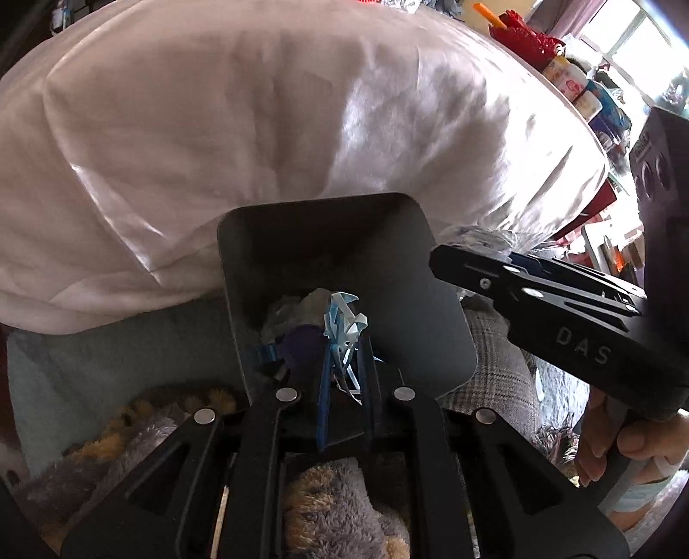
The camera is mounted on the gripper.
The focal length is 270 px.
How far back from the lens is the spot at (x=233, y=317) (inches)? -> approx. 6.8 in
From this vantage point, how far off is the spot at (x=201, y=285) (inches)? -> approx. 9.8 in
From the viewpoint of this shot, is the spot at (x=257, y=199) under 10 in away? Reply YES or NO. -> YES
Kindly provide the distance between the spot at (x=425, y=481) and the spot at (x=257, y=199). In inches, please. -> approx. 7.8 in
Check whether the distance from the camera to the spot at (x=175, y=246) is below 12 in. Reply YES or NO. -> YES
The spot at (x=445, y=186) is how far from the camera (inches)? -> approx. 8.8 in
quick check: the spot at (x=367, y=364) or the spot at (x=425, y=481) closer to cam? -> the spot at (x=425, y=481)
